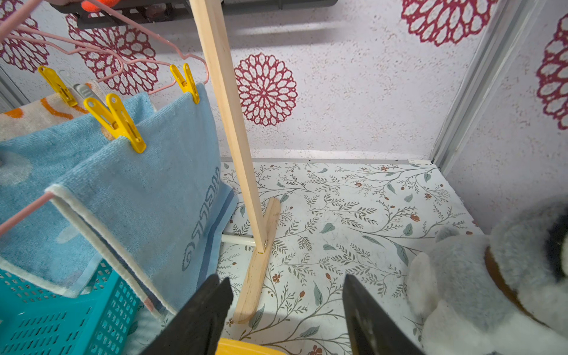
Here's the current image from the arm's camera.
I need to center on the plush husky at pixel (491, 276). Shift left or right? Use a full sentence. From the hand's current position, the plush husky at pixel (491, 276) is to the right.
Along the direction of approach, how far does the plush husky at pixel (491, 276) lie ahead of the tips, in millimeters? Use a full sentence. For the fingertips to be even with the plush husky at pixel (491, 276), the arm must advance 70 mm.
